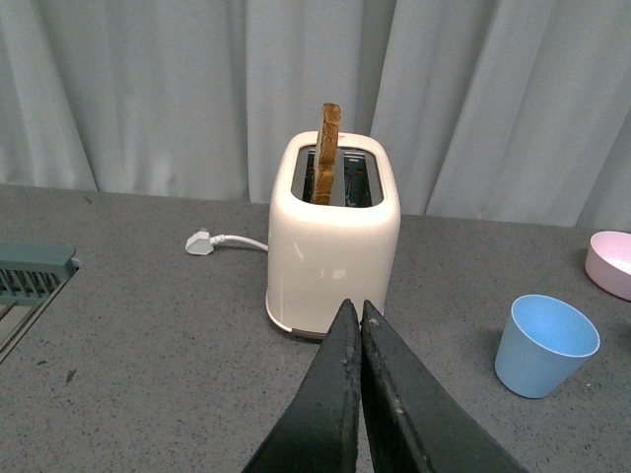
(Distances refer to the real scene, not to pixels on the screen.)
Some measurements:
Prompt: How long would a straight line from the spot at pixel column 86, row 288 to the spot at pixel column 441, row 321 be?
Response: around 44 centimeters

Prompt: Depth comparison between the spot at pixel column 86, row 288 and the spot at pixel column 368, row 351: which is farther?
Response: the spot at pixel column 86, row 288

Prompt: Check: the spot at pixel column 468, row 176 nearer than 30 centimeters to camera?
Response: no

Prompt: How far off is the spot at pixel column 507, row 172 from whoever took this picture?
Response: around 63 centimeters

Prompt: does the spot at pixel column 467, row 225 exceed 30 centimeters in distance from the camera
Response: yes

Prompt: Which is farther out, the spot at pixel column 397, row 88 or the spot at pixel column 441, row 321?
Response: the spot at pixel column 397, row 88

